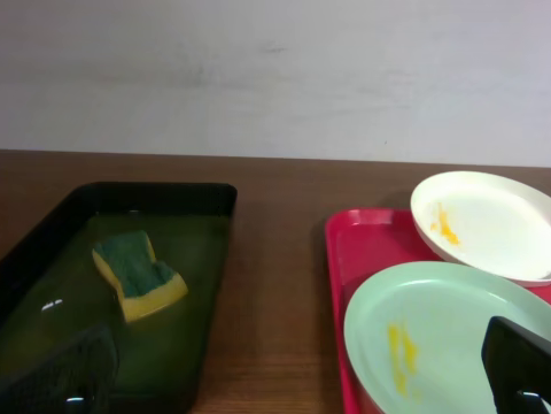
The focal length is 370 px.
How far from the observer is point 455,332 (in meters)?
0.30

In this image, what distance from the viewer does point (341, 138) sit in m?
0.60

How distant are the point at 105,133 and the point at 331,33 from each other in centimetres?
38.6

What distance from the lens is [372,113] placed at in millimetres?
575

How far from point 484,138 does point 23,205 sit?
673 mm

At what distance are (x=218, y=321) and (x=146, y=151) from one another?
39.6cm

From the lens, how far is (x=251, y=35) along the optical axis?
53.1cm

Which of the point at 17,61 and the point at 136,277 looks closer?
the point at 136,277

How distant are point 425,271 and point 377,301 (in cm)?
6.2

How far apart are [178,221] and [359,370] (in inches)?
10.82

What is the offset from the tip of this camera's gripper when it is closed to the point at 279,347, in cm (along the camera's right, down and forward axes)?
(-0.2, 7.8, 20.2)

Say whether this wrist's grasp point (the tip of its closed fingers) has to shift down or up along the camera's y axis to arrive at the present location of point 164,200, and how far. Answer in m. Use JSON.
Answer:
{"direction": "up", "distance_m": 0.042}

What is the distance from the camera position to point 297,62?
0.55 m

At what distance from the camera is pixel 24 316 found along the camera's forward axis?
0.32 m

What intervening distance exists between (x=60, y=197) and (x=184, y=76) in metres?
0.24

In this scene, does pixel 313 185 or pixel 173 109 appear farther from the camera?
pixel 173 109

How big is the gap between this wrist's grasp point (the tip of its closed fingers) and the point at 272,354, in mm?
212

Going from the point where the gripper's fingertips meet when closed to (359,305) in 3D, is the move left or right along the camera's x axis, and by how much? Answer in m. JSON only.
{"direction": "right", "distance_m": 0.066}

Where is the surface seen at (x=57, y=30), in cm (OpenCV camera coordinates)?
(-30.5, -24.9, 54.5)

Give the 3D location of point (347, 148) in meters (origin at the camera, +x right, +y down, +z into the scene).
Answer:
(0.119, -0.095, 0.607)

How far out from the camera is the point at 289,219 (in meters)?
0.46

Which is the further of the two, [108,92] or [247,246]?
[108,92]

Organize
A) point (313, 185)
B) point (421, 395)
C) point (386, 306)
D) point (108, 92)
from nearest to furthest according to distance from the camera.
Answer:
point (421, 395) < point (386, 306) < point (313, 185) < point (108, 92)

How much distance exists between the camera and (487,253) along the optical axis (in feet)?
1.26

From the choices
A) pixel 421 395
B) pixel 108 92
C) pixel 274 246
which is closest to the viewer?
pixel 421 395

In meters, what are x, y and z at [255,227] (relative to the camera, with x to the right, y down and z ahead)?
(-0.023, 0.024, 0.443)

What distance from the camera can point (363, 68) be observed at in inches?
21.35
